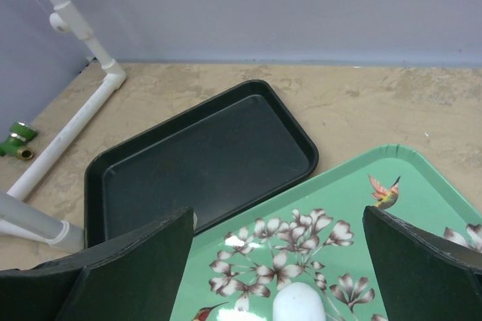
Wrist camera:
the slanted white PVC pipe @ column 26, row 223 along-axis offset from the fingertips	10.3 cm
